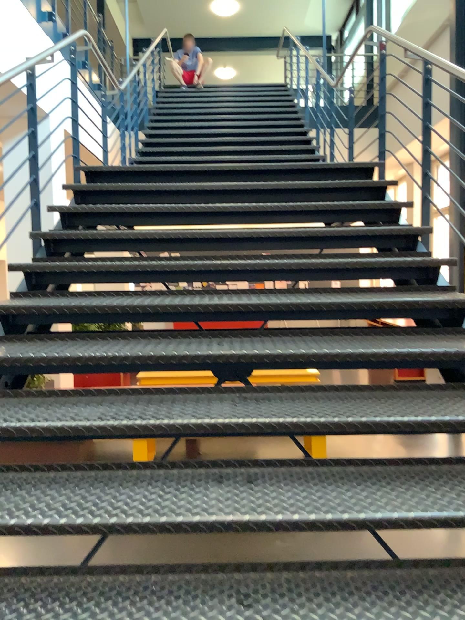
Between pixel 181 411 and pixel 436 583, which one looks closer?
pixel 436 583

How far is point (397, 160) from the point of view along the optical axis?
11.0 feet

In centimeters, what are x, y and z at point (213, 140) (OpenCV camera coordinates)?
(-15, -131, 414)

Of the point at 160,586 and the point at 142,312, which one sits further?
the point at 142,312

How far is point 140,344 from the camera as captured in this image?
6.63 ft

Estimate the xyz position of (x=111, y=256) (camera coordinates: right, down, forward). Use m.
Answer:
(-0.60, -0.23, 2.56)

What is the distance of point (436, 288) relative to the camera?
2.46m

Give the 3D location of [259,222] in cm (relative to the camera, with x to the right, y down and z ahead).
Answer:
(17, -49, 312)

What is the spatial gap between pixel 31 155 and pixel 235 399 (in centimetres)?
197

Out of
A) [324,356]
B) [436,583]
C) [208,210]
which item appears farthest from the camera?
[208,210]

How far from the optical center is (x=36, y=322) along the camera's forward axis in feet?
7.28

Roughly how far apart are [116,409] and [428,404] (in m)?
1.05

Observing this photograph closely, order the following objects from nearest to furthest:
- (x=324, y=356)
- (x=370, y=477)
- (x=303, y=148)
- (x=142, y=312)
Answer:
(x=370, y=477), (x=324, y=356), (x=142, y=312), (x=303, y=148)

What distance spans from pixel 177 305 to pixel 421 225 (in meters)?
1.59

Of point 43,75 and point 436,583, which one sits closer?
point 436,583

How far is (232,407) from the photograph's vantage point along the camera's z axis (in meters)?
1.77

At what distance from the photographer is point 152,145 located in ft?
13.2

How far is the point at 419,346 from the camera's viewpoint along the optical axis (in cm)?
190

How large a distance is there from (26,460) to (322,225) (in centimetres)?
201

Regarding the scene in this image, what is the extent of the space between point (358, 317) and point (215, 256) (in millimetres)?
802

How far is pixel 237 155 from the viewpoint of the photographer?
3.96m

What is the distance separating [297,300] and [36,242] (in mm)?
1378

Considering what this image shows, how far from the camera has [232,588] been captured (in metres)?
1.34
